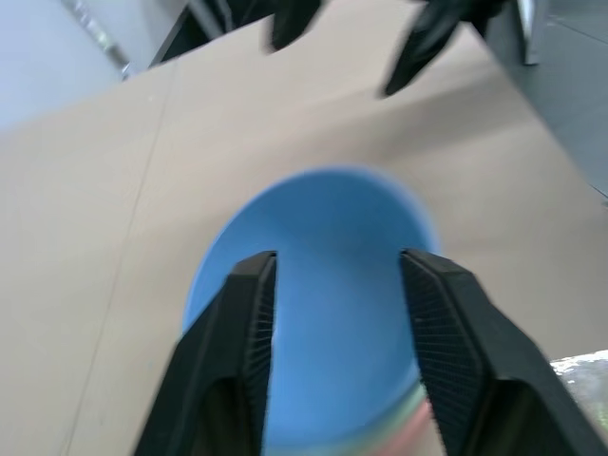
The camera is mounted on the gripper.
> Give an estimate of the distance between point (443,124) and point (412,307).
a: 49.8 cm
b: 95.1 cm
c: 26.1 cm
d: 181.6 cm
c
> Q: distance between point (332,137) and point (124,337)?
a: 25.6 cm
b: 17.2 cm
a
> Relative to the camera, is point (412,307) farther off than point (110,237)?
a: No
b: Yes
a
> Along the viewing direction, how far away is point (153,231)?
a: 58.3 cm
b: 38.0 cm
b
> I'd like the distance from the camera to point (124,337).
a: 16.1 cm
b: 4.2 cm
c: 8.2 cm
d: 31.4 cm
d
